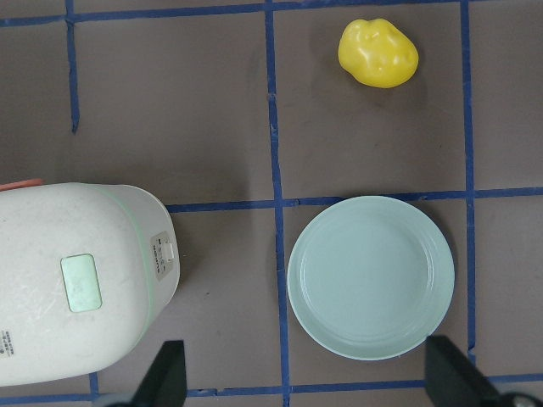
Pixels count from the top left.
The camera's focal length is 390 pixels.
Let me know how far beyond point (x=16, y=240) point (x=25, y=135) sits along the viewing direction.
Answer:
176 millimeters
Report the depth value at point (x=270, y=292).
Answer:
497 millimeters
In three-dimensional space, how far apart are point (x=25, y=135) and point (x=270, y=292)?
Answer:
362 millimeters
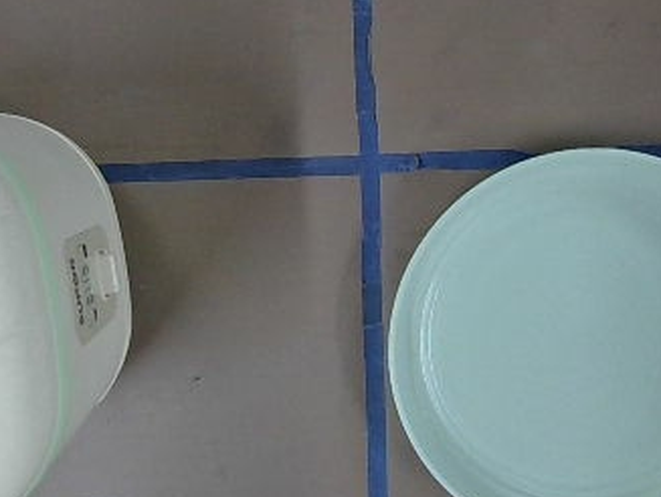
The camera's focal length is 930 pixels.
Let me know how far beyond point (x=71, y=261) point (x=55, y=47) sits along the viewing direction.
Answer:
101 millimeters
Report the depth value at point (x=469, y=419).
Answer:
491 millimeters
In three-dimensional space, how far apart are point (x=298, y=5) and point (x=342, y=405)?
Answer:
210 millimeters
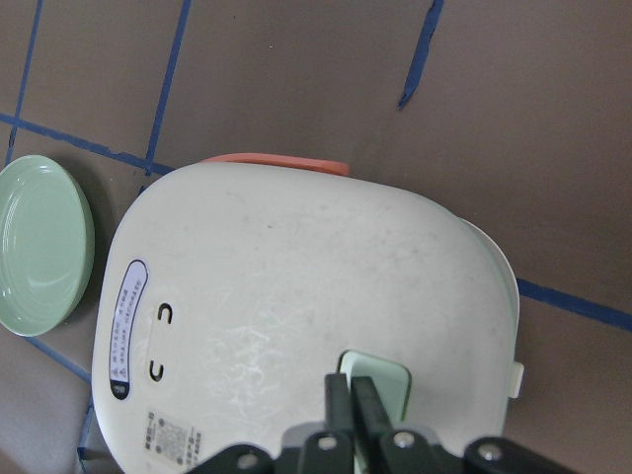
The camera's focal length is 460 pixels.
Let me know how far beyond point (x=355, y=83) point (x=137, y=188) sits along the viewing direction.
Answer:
105 millimeters
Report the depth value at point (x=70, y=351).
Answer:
502 millimeters
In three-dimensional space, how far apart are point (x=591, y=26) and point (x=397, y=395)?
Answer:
269 millimeters
